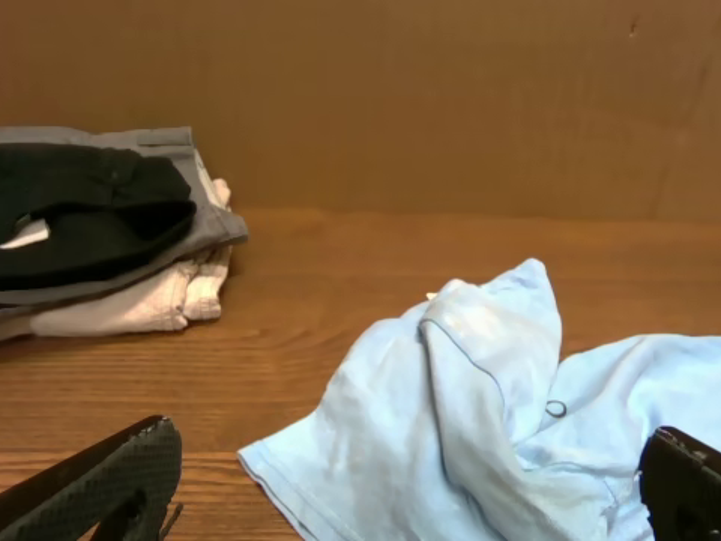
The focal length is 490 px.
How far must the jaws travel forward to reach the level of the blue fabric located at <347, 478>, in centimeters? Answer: 12.4 centimeters
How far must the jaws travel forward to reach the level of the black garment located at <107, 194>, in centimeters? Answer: 28.9 centimeters
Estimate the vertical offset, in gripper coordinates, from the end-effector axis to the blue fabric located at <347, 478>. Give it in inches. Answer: down 6.0 inches
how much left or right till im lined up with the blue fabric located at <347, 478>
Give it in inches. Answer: left 1.5 inches
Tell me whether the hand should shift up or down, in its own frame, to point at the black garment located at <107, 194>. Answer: down
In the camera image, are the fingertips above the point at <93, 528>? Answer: yes
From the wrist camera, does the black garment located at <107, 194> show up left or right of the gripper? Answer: left
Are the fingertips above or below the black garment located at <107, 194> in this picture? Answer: below
